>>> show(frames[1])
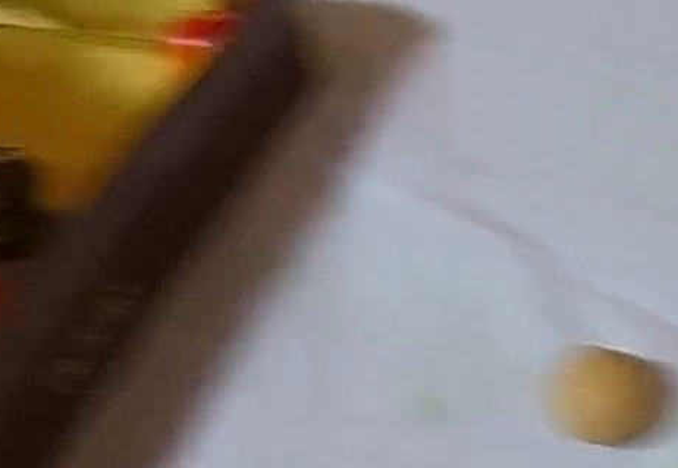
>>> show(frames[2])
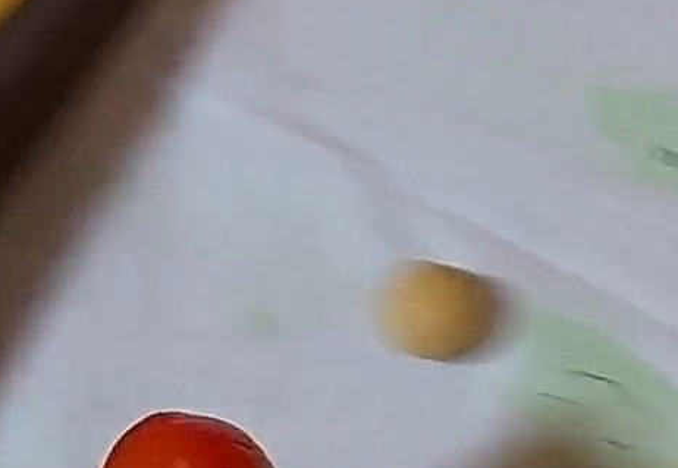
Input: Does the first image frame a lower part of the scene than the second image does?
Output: no
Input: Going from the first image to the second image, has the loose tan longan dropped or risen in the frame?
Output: risen
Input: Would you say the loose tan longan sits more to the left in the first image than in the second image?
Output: no
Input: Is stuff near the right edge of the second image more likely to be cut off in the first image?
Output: yes
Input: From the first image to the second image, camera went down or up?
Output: down
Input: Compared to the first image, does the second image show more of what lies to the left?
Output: no
